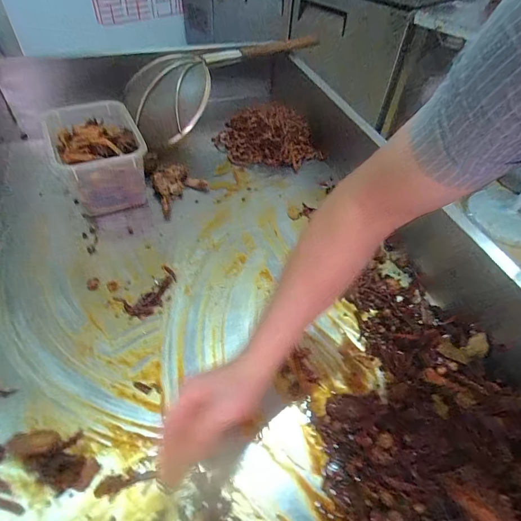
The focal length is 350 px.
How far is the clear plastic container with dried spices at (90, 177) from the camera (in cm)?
69.6
